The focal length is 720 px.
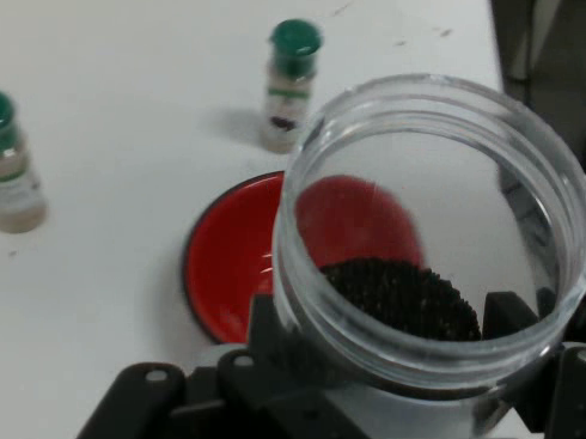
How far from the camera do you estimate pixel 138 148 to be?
0.57 meters

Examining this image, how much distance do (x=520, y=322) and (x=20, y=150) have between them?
1.251 ft

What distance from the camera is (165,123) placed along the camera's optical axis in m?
0.59

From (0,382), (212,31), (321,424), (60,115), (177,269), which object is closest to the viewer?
(321,424)

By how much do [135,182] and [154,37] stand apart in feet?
0.55

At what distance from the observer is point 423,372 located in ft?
0.46

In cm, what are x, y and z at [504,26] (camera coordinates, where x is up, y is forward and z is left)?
(40.8, 157.9, -44.7)

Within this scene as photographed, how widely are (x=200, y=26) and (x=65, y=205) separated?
0.743 feet

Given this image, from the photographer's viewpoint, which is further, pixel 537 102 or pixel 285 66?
pixel 537 102

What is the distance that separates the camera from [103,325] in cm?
47.2

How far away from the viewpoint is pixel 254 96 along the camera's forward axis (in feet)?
2.01

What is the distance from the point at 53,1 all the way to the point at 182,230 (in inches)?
11.29

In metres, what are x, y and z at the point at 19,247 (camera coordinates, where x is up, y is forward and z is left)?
(-0.019, 0.503, 0.191)

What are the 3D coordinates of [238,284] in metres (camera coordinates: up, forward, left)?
(-0.043, 0.480, 0.036)

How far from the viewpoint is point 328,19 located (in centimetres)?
68.2

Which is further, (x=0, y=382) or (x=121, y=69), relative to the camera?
(x=121, y=69)

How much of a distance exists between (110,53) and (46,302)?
0.825ft

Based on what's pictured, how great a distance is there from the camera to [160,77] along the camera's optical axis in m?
0.62

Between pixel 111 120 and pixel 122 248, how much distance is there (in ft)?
0.42

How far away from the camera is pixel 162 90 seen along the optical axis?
609 millimetres

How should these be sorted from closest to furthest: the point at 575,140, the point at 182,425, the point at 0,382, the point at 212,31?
1. the point at 182,425
2. the point at 0,382
3. the point at 212,31
4. the point at 575,140

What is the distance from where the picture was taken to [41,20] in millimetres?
650

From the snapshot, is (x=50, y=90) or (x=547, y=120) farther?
(x=547, y=120)
